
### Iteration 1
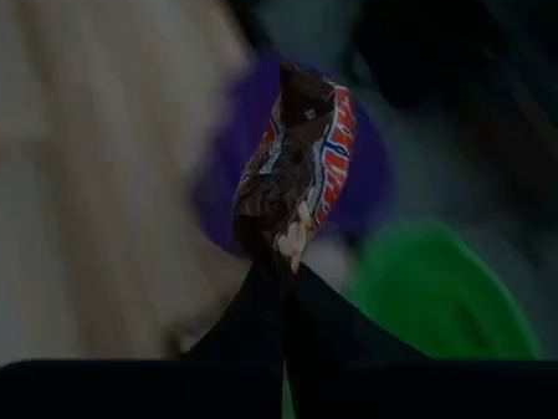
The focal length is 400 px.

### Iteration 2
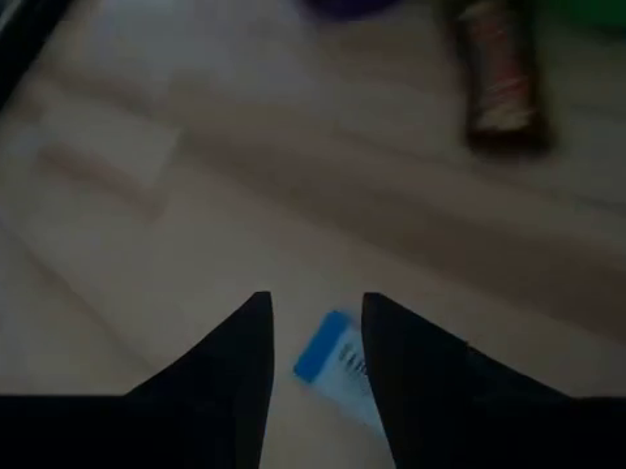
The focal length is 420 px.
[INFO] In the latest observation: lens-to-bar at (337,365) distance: 18.7 centimetres
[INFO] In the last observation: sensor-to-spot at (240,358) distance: 6.8 centimetres
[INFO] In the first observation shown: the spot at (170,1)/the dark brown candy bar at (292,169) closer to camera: the dark brown candy bar at (292,169)
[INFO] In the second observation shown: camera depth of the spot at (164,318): 24.3 centimetres
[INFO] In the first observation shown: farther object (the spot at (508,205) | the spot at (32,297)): the spot at (508,205)
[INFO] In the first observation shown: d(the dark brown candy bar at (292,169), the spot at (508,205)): 278.7 centimetres
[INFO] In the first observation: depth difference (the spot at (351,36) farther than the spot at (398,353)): 229.7 centimetres
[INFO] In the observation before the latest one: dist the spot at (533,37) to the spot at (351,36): 99.3 centimetres
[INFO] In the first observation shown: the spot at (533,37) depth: 235.2 centimetres
